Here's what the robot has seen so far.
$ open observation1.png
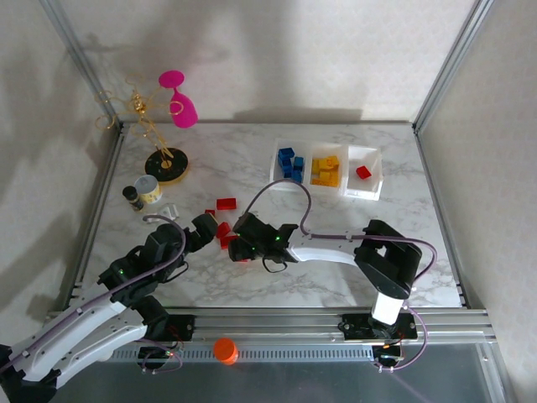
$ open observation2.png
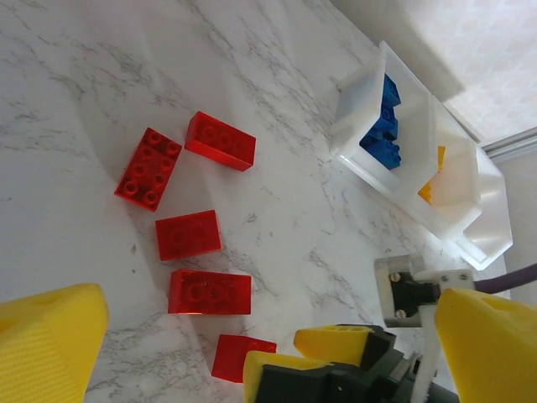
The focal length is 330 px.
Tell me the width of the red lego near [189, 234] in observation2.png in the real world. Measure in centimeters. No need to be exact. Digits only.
3
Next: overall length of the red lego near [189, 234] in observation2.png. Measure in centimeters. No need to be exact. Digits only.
5
